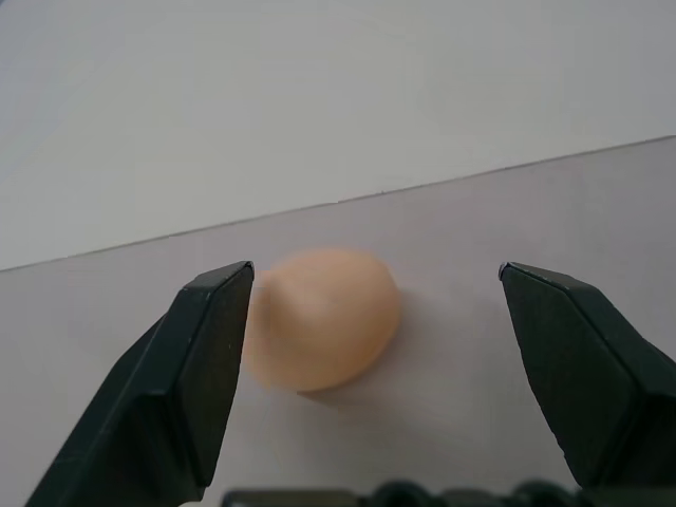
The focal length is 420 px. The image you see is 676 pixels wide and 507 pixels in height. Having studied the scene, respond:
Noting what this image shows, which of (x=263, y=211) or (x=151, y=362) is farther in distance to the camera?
(x=263, y=211)

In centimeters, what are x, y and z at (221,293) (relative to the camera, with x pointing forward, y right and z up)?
(7.7, -2.2, -0.7)

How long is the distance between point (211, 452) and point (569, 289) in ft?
0.229

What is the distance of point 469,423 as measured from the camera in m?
0.093

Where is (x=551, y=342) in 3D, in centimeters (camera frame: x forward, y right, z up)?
(7.9, 4.0, -1.6)

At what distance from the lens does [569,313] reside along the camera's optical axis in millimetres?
73

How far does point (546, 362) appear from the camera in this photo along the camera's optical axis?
0.081 meters

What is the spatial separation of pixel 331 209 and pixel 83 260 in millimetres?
99

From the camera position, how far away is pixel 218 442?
7.4cm

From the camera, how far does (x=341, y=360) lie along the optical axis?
4.08 inches

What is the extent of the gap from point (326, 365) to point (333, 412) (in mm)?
11

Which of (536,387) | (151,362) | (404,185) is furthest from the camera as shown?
(404,185)

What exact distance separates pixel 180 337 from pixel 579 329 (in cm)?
6.6

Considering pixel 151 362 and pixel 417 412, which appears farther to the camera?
pixel 417 412

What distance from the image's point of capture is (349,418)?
0.099 metres

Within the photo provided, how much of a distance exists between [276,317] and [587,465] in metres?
0.069

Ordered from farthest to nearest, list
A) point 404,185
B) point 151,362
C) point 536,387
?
point 404,185 → point 536,387 → point 151,362

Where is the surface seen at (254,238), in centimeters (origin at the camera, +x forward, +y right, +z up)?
(14.9, -3.0, 0.7)

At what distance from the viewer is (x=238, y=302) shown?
0.087 metres

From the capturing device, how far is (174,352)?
0.062 meters

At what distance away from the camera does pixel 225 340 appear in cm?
7.8

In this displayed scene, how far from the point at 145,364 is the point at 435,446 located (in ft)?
0.209

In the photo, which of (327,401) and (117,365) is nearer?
(117,365)
